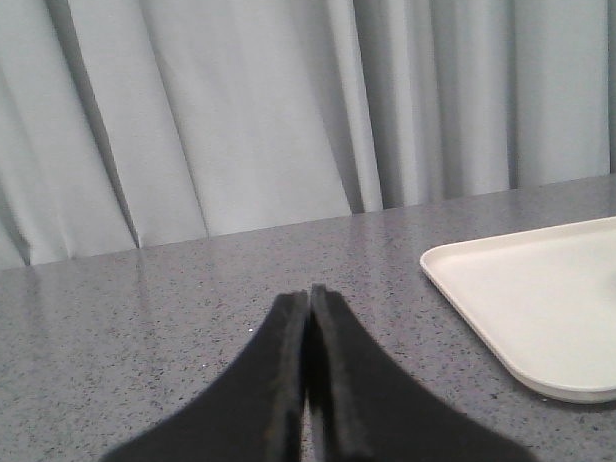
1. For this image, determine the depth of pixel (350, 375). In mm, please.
76 mm
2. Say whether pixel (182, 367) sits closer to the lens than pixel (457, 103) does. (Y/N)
Y
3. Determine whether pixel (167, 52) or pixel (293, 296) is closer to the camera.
pixel (293, 296)
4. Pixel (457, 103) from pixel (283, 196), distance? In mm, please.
258 mm
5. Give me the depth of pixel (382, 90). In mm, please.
626 mm
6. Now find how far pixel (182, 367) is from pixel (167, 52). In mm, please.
401 mm
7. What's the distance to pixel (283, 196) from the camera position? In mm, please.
630 mm
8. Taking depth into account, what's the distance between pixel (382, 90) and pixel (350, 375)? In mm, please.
593 mm
